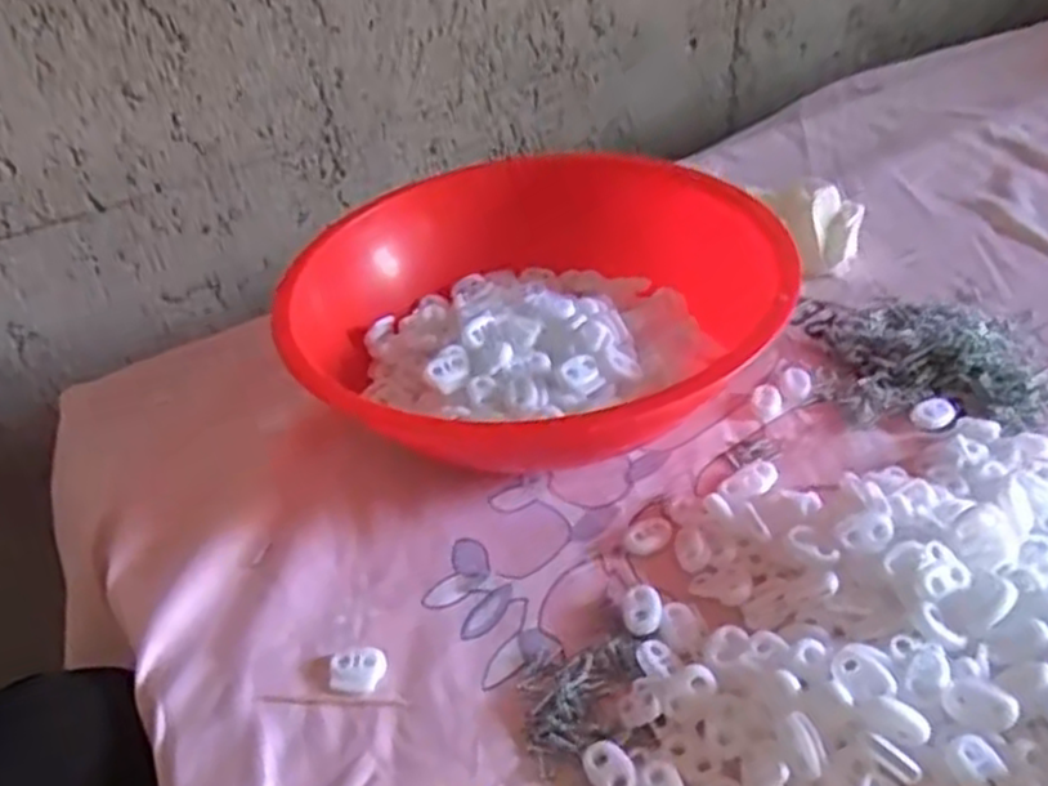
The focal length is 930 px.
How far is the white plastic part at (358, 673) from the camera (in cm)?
37.1
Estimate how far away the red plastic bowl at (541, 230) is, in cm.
49.2
